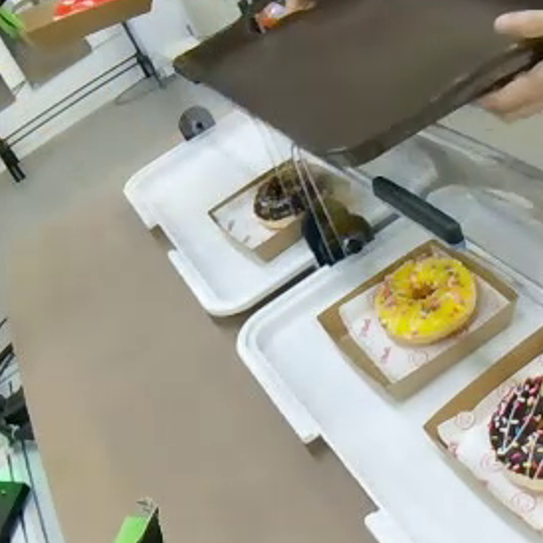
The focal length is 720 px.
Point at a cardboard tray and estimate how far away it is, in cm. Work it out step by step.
Pixel: (329, 318)
Edges: (352, 363), (486, 267)
Span in the image = √((486 - 352)² + (363 - 267)²) = 165 px
Physical span ≈ 14.9 cm
Depth = focal length × physical span / span in the image = 720 × 14.9 / 165 = 65.0 cm
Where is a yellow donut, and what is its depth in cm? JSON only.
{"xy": [427, 300], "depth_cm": 63.4}
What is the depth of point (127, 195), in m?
1.026
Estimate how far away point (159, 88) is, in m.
3.809
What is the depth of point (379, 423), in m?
0.593
